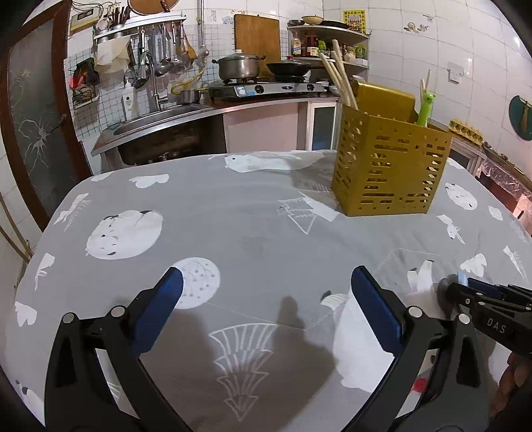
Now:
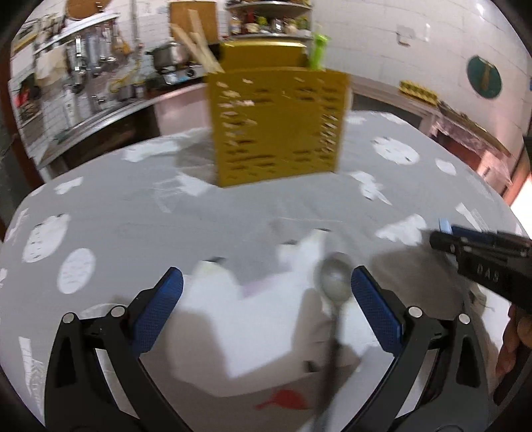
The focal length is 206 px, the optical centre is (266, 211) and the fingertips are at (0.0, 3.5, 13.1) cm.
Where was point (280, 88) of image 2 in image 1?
[414, 141]
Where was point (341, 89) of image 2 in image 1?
[446, 148]
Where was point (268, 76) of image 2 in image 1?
[409, 129]
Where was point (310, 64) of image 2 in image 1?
[419, 117]
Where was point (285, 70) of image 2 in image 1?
[420, 126]
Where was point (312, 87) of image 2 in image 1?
[432, 144]
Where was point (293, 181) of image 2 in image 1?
[401, 218]
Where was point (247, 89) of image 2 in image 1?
[394, 137]
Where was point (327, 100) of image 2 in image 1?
[437, 156]
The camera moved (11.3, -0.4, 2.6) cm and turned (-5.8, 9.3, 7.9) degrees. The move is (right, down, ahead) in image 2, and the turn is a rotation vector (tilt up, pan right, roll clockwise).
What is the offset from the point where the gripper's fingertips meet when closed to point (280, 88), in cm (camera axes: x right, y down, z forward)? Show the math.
In image 1: (414, 141)
Lens distortion: too large to triangulate
Depth by eye ≈ 17.1 cm
Right of the camera ≈ 1.4 cm
Down from the camera ≈ -11.8 cm
From the fingertips = (right, down, depth) − fingertips = (1.4, -11.8, 17.1) − (0.0, 3.5, 13.1) = (1.4, -15.3, 4.0) cm
Between the fingers? no
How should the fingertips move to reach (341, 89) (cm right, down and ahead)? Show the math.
In image 1: (446, 148)
Lens distortion: too large to triangulate
Depth by eye ≈ 18.3 cm
Right of the camera ≈ 8.1 cm
Down from the camera ≈ -13.2 cm
From the fingertips = (right, down, depth) − fingertips = (8.1, -13.2, 18.3) − (0.0, 3.5, 13.1) = (8.1, -16.7, 5.2) cm
Between the fingers? no
